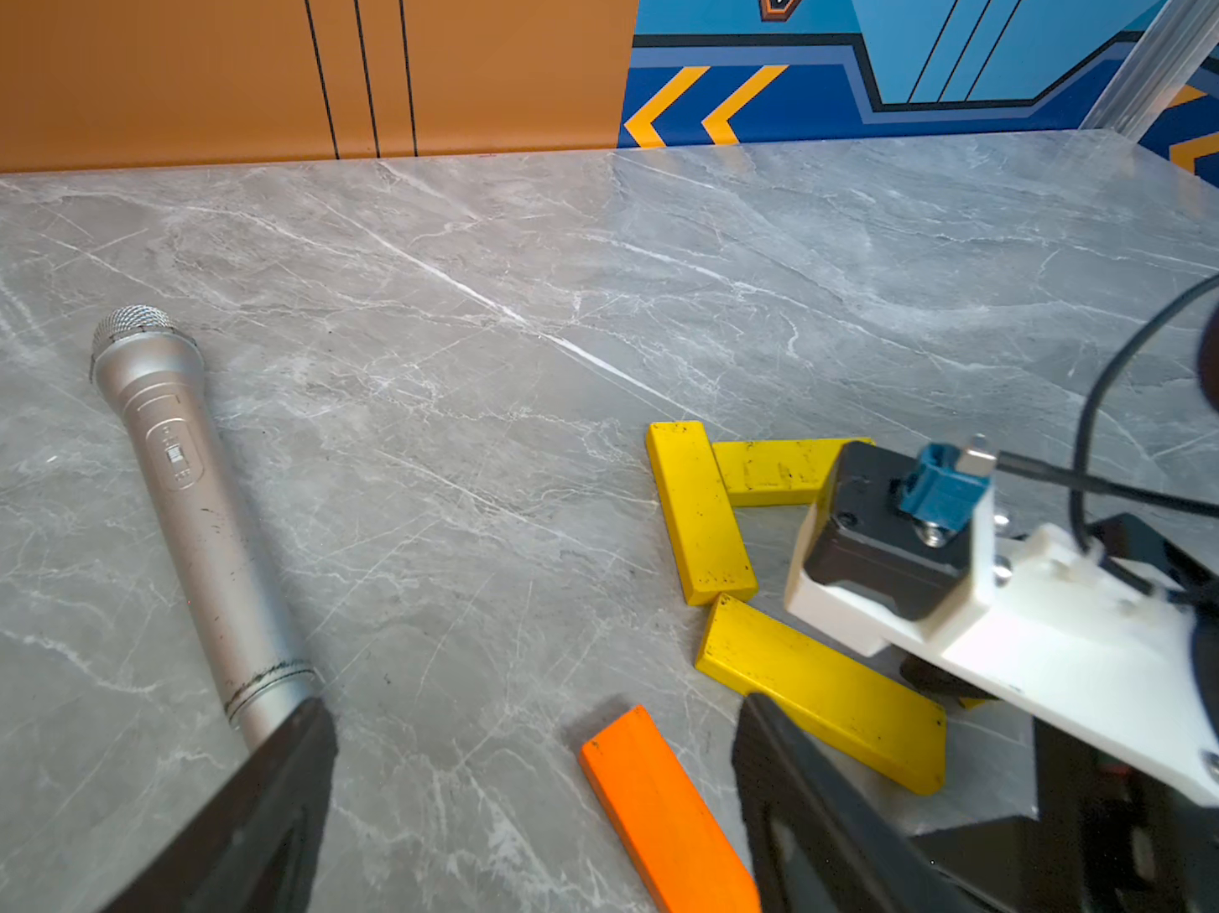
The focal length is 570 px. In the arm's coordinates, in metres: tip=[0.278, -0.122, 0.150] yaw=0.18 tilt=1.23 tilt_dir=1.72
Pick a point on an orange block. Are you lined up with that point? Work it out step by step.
Orange block: pixel (698, 881)
Going straight down, the gripper lands at: (505, 852)
Offset right in the picture ≈ 0.064 m
Offset up in the picture ≈ -0.009 m
Picture right, in the arm's axes = (cos(yaw), sin(yaw)) = (cos(0.18), sin(0.18)) = (0.984, 0.179)
Picture up, in the arm's axes = (-sin(yaw), cos(yaw)) = (-0.179, 0.984)
Move = offset right × picture right + offset up × picture up = 0.064 × (0.984, 0.179) + (-0.009) × (-0.179, 0.984) = (0.065, 0.003) m
Target = tip + move = (0.278, -0.122) + (0.065, 0.003) = (0.343, -0.119) m
Length of the move = √(0.065² + 0.003²) = 0.065 m
Lined up (within 0.02 m)? 0.065 ≥ 0.02, so no
